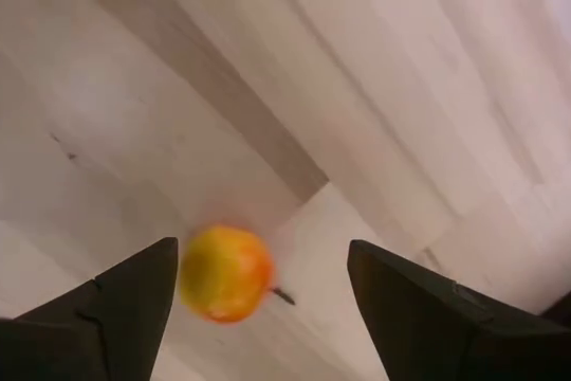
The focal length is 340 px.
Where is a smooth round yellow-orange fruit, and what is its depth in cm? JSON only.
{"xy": [226, 264], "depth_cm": 11.2}
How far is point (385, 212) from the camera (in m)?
0.13
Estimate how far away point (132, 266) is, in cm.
8.2
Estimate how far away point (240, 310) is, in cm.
11.3
